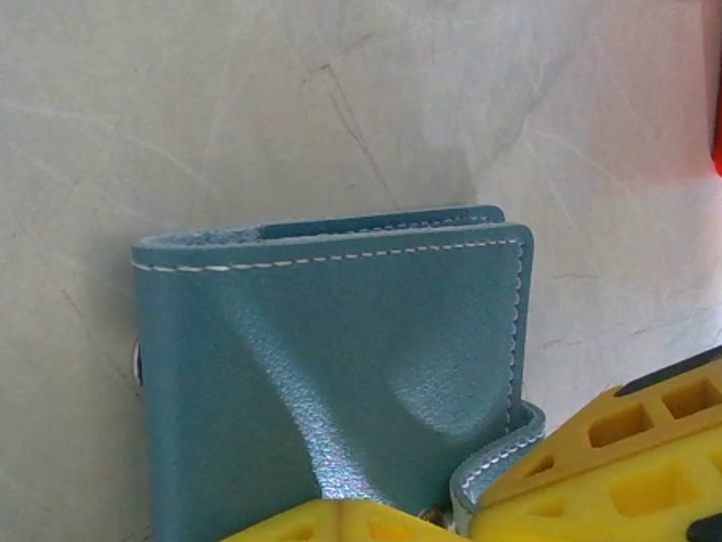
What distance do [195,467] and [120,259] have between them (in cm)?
2.8

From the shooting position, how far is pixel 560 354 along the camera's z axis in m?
0.164

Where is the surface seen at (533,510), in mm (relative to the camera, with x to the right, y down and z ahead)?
(26, 36, 93)

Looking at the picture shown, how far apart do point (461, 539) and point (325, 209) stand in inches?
2.11

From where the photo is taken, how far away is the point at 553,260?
0.155m

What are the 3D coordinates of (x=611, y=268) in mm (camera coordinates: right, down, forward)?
(70, -1, 178)

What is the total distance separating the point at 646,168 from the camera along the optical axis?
7.30 inches

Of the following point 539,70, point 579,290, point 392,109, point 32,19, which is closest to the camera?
point 32,19

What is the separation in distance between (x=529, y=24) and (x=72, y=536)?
127mm

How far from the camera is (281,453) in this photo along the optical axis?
0.272 ft

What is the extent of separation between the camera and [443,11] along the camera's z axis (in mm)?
116

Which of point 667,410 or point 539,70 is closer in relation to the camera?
point 667,410

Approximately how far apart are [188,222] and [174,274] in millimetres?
16

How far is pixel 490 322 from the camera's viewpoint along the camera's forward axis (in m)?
0.110

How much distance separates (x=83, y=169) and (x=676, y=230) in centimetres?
19.1

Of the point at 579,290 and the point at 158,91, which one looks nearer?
the point at 158,91

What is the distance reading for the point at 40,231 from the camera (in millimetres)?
72

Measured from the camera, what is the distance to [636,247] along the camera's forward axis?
188 millimetres

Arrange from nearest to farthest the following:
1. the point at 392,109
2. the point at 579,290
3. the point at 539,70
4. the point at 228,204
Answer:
the point at 228,204 < the point at 392,109 < the point at 539,70 < the point at 579,290

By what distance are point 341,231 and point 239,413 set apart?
37 millimetres

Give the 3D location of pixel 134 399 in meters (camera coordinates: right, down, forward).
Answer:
(-0.030, 0.017, 0.082)

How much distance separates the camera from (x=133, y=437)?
0.271 ft

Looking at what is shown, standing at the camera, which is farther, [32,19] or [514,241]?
[514,241]
